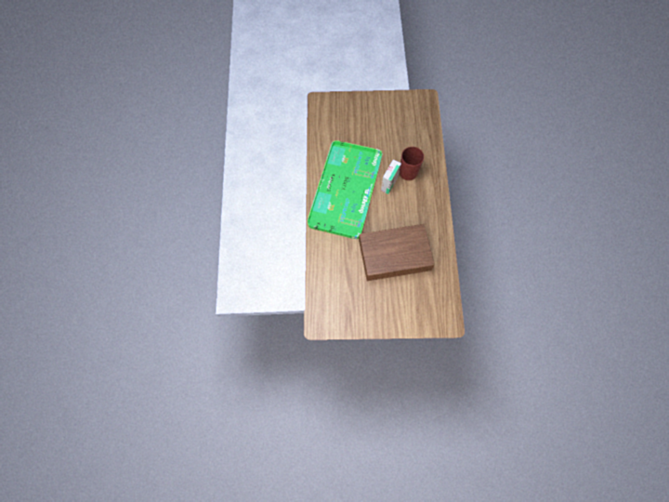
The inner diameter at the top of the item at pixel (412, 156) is 5 centimeters.
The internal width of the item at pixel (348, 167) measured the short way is 13 centimeters.
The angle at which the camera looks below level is 69°.
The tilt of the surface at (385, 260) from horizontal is 0°.
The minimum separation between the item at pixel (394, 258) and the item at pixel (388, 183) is 11 centimeters.
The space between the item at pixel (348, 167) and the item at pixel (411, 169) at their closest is 5 centimeters.
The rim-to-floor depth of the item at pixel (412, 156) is 7 centimeters.
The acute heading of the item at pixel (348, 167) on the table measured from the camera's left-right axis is 75°.
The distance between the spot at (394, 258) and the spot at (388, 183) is 19 centimeters.
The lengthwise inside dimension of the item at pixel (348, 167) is 25 centimeters.
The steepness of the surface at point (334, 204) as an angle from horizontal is 0°.
